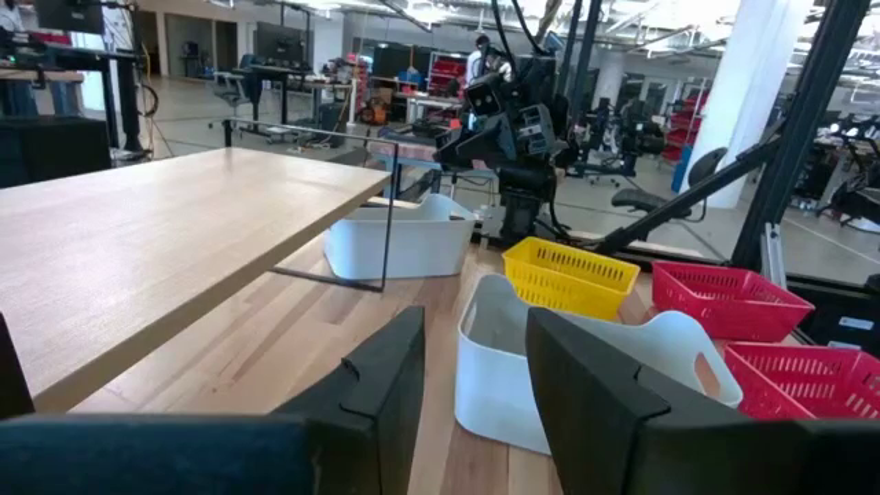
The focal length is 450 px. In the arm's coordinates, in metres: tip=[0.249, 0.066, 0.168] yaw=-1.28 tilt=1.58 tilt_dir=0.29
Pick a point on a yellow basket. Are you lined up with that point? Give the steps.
Yellow basket: pixel (567, 279)
Going straight down, the gripper lands at: (458, 477)
Error right in the picture ~ 0.151 m
Error up in the picture ~ 0.387 m
Picture right, in the arm's axes = (cos(yaw), sin(yaw)) = (cos(-1.28), sin(-1.28)) = (0.287, -0.958)
Picture up, in the arm's axes = (-sin(yaw), cos(yaw)) = (0.958, 0.287)
Move = error right * picture right + error up * picture up = 0.151 * (0.287, -0.958) + 0.387 * (0.958, 0.287) = (0.414, -0.034) m
Target = tip + move = (0.249, 0.066) + (0.414, -0.034) = (0.663, 0.032) m
Length of the move = sqrt(0.414**2 + (-0.034)**2) = 0.415 m
Lined up (within 0.02 m)? 0.415 >= 0.02, so no
